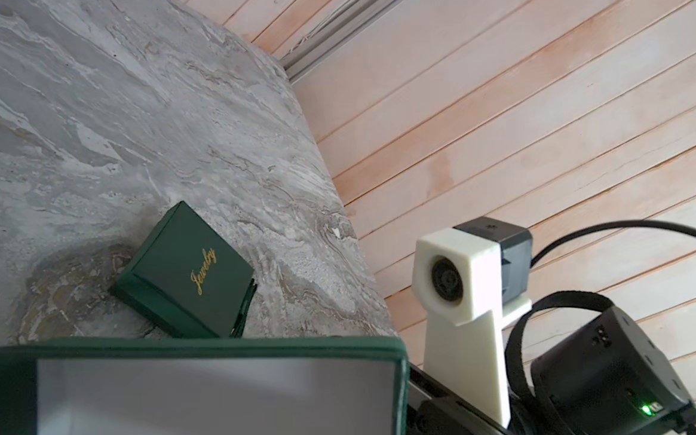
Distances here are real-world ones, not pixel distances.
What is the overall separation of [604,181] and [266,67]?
56.8cm

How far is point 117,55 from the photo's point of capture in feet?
1.39

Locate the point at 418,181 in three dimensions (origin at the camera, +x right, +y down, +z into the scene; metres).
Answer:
(0.131, -0.058, 0.725)

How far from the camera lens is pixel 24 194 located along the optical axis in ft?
0.96

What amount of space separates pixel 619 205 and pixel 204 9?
66.6cm

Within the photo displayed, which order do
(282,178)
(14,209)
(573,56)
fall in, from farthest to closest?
(573,56) > (282,178) > (14,209)

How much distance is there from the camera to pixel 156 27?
494mm

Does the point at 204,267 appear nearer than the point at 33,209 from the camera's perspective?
No

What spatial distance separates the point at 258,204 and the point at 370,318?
23.8 cm

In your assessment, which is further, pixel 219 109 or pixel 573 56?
pixel 573 56

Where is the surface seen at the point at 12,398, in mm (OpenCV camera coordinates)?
(-78, 41, 103)

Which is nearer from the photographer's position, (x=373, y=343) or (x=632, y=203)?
(x=373, y=343)

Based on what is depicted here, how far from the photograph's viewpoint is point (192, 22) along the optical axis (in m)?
0.56

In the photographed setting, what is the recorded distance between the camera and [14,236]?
27.4cm

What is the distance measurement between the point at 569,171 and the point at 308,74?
0.49 metres

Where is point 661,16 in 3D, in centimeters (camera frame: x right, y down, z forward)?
(47.1, -28.1, 57.3)

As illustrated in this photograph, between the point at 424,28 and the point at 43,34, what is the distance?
536 millimetres

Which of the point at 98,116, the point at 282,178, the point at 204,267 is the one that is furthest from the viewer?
the point at 282,178

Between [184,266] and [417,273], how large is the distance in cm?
21.7

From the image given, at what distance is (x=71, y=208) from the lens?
31.3cm

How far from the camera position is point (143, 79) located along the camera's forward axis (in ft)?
1.44

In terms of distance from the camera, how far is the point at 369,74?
0.75 metres

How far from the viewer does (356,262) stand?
65.4 centimetres
